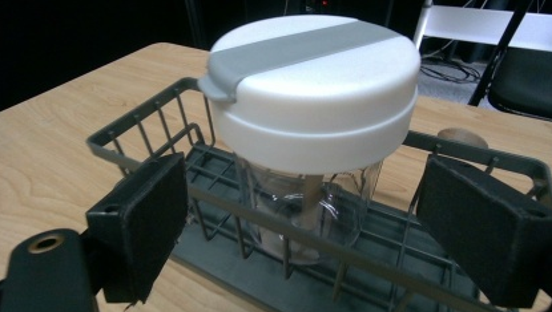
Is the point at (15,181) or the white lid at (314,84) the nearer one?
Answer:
the white lid at (314,84)
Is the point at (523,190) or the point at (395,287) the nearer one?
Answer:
the point at (395,287)
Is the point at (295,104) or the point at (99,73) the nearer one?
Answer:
the point at (295,104)
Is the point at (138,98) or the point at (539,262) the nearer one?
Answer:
the point at (539,262)
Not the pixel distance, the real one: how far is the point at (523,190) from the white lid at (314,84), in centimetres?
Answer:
27.9 centimetres
